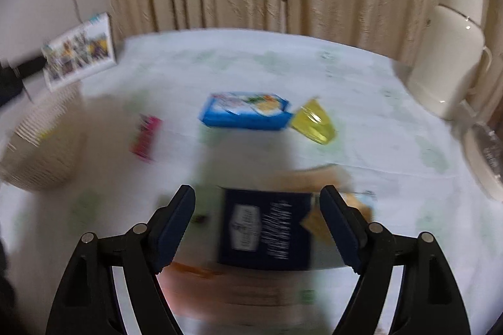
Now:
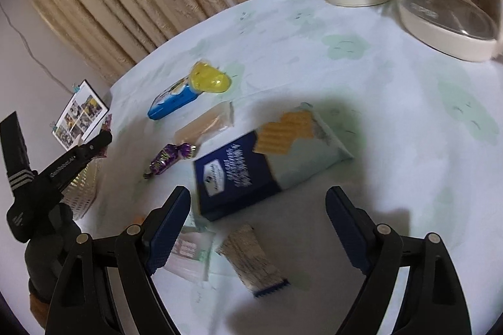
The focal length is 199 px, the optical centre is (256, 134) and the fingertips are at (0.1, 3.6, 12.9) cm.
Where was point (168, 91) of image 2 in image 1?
[244, 101]
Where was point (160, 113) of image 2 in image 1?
[225, 123]
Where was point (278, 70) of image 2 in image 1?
[384, 152]
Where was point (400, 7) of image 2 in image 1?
[468, 139]
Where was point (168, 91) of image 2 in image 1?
[243, 100]
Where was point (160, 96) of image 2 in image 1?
[225, 98]
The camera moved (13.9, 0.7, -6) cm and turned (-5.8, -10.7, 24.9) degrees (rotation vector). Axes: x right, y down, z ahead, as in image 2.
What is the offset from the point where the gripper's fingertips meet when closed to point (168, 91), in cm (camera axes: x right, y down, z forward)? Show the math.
In image 1: (244, 101)
Lens distortion: too large to triangulate
Depth by eye ≈ 27.3 cm
Right of the camera ≈ -13.3 cm
Down from the camera ≈ -6.4 cm
Offset = (right, down, depth) - fingertips = (-13.3, -6.4, 27.3) - (0.1, 3.6, 12.9) = (-13.4, -10.0, 14.4) cm
If I closed now, would that point be between the fingertips? no
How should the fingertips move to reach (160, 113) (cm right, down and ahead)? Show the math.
In image 1: (225, 123)
Lens distortion: too large to triangulate
Depth by eye ≈ 27.1 cm
Right of the camera ≈ -14.3 cm
Down from the camera ≈ -3.2 cm
Offset = (right, down, depth) - fingertips = (-14.3, -3.2, 27.1) - (0.1, 3.6, 12.9) = (-14.4, -6.8, 14.2) cm
If I closed now, would that point be between the fingertips? no
